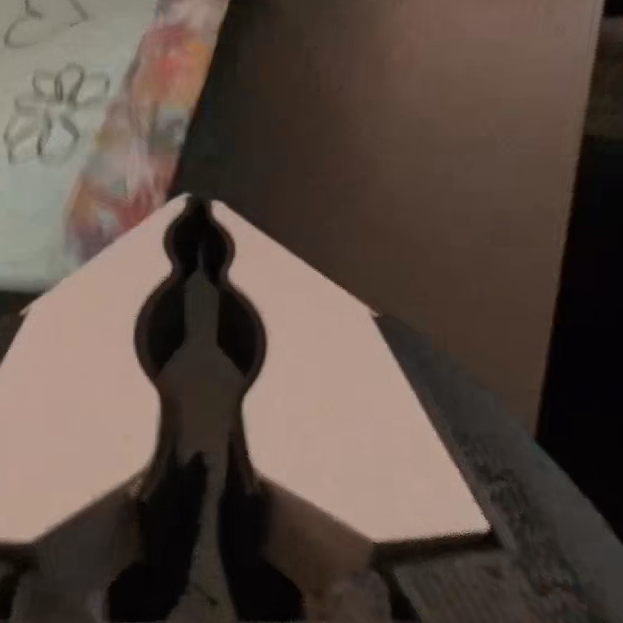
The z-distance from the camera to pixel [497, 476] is 0.078m.
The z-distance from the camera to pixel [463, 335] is 0.172m.
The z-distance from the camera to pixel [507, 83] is 0.192m.
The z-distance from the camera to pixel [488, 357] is 0.170m.
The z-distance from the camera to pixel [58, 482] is 0.067m.
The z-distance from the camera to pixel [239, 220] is 0.120m.
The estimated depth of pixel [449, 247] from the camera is 0.179m.
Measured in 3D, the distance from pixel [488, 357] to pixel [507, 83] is 0.086m.
